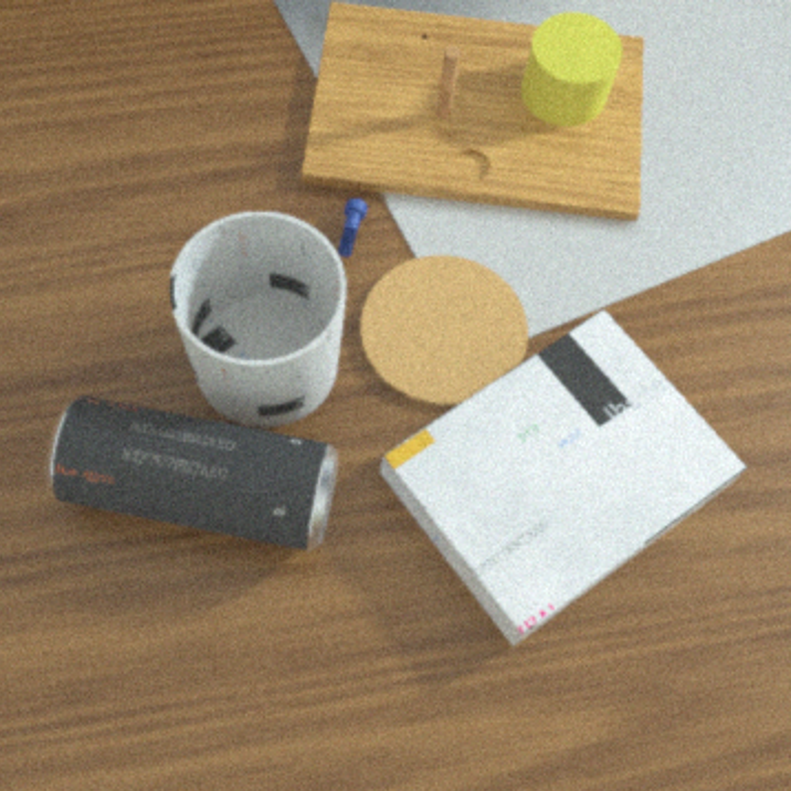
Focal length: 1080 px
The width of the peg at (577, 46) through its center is 5 centimeters.
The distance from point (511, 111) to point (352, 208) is 12 centimeters.
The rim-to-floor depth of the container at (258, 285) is 7 centimeters.
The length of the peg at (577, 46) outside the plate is 4 centimeters.
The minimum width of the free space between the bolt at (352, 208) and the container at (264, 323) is 4 centimeters.
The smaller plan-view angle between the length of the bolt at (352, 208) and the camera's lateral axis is 79 deg.
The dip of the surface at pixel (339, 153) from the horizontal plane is 0 deg.
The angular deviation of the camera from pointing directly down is 25 deg.
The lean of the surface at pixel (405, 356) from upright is 90 deg.
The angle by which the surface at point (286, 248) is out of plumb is 2 deg.
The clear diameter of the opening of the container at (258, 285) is 8 centimeters.
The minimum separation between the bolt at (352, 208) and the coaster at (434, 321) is 2 centimeters.
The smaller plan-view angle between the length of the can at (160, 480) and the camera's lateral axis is 10 deg.
